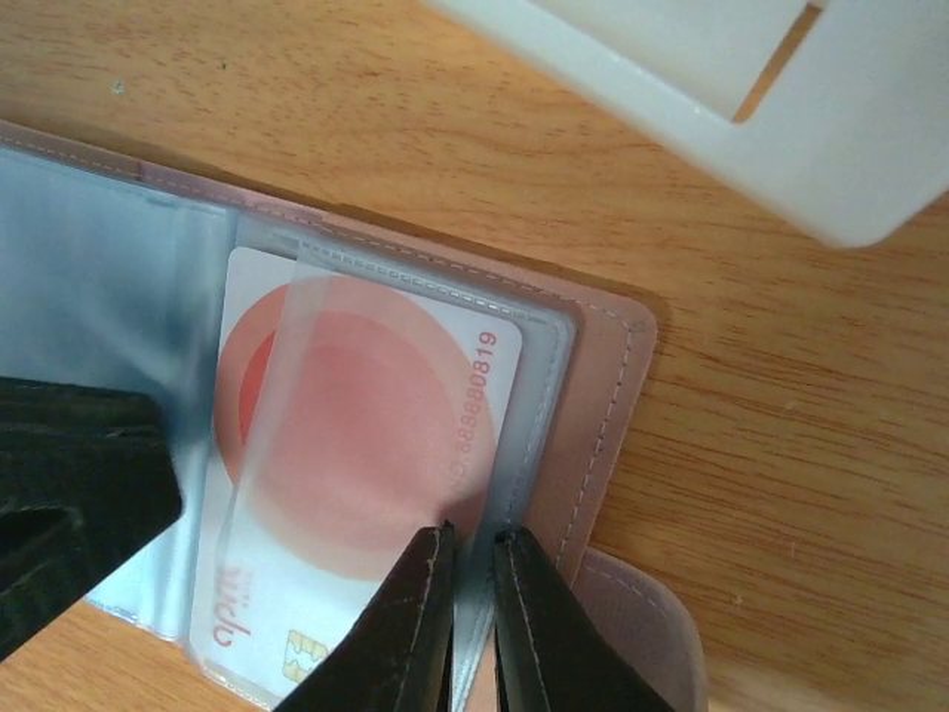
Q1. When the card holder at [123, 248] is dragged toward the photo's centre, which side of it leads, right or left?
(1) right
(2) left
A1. (1) right

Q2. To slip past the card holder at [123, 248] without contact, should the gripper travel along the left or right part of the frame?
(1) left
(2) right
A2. (2) right

